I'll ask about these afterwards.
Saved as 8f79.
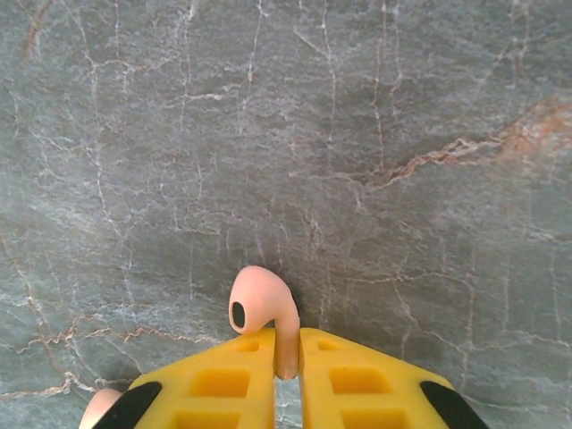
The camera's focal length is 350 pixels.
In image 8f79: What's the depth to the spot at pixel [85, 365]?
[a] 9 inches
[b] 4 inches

b

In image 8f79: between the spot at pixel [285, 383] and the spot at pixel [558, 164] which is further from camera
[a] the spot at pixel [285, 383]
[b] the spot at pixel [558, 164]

a

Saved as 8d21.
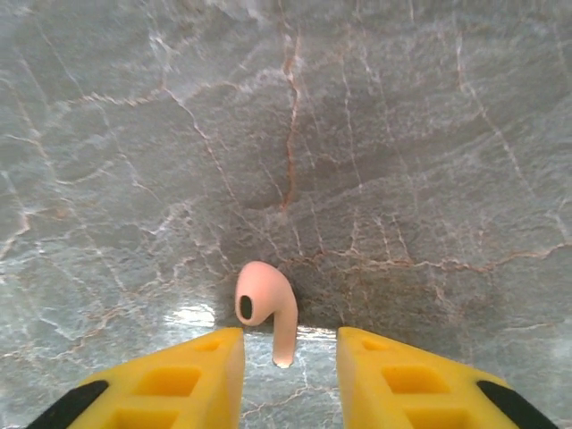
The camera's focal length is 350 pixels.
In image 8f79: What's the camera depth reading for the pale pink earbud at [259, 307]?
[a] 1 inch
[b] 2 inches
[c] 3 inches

c

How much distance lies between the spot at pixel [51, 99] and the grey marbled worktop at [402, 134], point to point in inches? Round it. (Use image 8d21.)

4 inches

